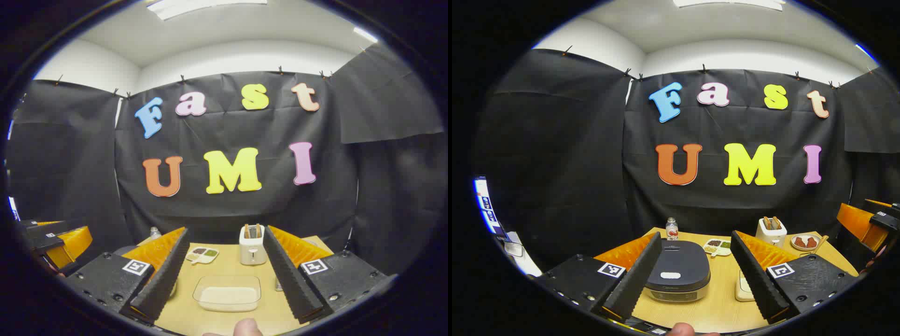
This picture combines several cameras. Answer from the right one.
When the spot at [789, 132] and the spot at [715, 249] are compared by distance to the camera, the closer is the spot at [715, 249].
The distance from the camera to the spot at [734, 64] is 863 millimetres.
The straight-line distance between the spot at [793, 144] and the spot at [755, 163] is 312 millimetres.
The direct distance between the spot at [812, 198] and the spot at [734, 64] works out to 1285 millimetres.
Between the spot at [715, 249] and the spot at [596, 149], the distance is 921 millimetres.
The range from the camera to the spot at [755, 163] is 811 millimetres.
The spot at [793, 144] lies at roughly 720 millimetres from the camera.
